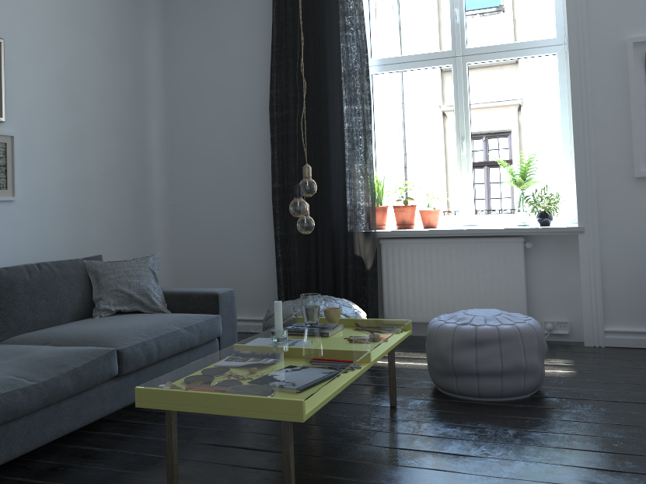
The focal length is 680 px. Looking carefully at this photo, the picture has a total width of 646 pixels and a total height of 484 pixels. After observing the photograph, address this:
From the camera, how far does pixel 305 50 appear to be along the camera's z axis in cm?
495

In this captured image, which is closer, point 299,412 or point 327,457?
point 299,412

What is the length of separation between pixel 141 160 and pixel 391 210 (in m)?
2.00

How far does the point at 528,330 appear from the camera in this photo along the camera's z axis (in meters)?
3.44

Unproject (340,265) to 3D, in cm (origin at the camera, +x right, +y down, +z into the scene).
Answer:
(12, 16, 494)

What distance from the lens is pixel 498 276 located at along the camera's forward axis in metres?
4.74

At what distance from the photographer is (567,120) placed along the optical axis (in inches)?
194

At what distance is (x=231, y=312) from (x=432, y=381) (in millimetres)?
1245

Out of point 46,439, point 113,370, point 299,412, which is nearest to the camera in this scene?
point 299,412

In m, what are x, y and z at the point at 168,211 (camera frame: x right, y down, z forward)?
(-1.27, -0.25, 5.59)

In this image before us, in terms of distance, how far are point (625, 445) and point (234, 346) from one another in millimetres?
7443

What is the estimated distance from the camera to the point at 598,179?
446 centimetres

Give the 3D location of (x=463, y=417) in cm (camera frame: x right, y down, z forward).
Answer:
(63, 78, 319)

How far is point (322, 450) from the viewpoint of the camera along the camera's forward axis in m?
2.83

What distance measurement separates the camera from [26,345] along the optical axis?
10.5 ft

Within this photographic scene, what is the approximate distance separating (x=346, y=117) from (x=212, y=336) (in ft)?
6.27

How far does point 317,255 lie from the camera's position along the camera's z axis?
5.01 metres

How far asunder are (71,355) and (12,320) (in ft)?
2.41

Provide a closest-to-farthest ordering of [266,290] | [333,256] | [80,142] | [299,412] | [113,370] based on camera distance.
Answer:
[299,412] → [113,370] → [80,142] → [333,256] → [266,290]

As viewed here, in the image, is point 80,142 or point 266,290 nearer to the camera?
point 80,142

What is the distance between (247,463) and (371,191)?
254 cm

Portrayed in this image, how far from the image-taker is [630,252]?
4430mm

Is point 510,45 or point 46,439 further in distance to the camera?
point 510,45
